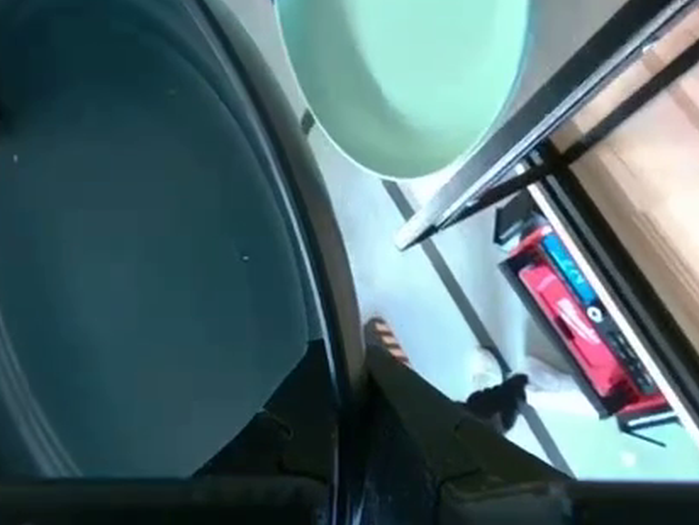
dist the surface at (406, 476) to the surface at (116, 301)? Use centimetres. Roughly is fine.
They're about 12cm apart.
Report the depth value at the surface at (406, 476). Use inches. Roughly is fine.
The depth is 3in.
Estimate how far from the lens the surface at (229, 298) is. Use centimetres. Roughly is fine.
13cm or so.
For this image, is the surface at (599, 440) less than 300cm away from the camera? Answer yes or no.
Yes.
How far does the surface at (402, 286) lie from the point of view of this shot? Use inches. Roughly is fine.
91in from the camera.
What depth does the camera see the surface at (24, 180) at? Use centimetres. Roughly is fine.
Roughly 17cm.
